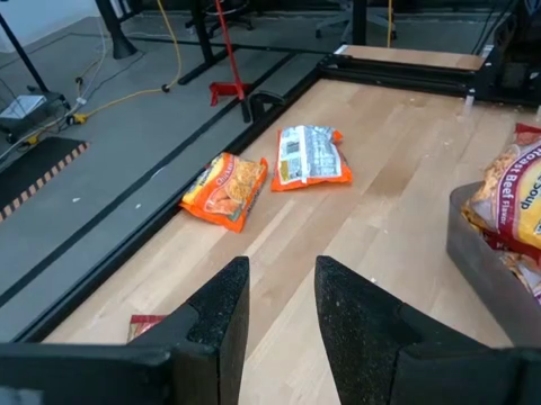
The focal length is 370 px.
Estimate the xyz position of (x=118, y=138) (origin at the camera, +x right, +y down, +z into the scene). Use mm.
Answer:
(-1050, -440, 2455)

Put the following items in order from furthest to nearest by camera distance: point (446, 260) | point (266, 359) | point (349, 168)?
point (349, 168) → point (446, 260) → point (266, 359)

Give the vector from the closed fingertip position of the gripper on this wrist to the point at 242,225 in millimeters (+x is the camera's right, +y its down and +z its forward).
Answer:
(-45, 14, 427)

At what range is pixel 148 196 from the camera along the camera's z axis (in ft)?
6.442

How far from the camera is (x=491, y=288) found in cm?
37.8

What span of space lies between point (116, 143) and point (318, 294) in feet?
8.501

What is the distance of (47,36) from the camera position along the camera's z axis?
4.153 metres

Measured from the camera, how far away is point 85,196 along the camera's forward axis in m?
2.055

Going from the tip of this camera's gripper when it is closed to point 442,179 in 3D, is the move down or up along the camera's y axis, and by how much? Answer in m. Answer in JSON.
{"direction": "up", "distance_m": 0.054}

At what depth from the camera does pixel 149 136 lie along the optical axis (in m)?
2.413

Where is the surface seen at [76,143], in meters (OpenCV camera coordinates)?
(-1.395, -0.425, 2.519)

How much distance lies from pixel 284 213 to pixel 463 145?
309 millimetres

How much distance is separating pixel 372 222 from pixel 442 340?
0.462m

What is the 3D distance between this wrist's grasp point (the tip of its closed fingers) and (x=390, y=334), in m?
0.050

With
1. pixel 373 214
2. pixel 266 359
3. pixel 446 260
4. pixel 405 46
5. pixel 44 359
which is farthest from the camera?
pixel 405 46

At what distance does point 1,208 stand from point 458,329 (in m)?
2.496

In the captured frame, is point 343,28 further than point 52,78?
No

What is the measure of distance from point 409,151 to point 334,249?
9.31 inches

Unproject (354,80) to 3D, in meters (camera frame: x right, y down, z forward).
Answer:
(0.178, -0.262, 0.795)

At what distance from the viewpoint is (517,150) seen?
15.04 inches

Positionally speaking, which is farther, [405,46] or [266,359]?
[405,46]

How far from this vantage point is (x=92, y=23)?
14.658 ft

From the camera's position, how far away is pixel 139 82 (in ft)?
9.937

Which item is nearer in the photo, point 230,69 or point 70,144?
point 70,144

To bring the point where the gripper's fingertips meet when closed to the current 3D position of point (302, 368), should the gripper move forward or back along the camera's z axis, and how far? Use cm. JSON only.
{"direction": "forward", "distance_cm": 27.0}

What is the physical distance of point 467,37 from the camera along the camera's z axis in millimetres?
2648

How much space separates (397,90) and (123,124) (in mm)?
2296
